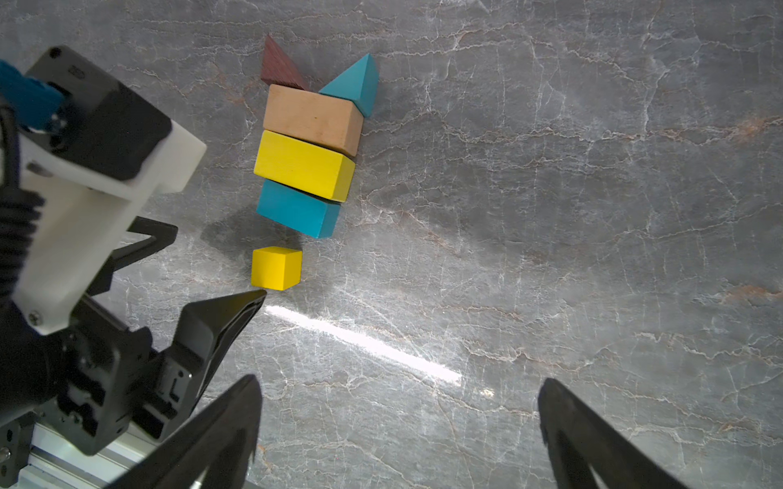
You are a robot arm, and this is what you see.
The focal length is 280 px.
1. Up or down, and how much, to bring the fingers in line with the yellow bar located at x=303, y=166 in the wrist camera picture in meters?
0.045 meters up.
2. Lateral offset, tool tip to the tan bar located at x=311, y=118 in meters?
0.059 meters left.
3. How long is a straight line from the fingertips to the yellow cube in meters?
0.140 meters.
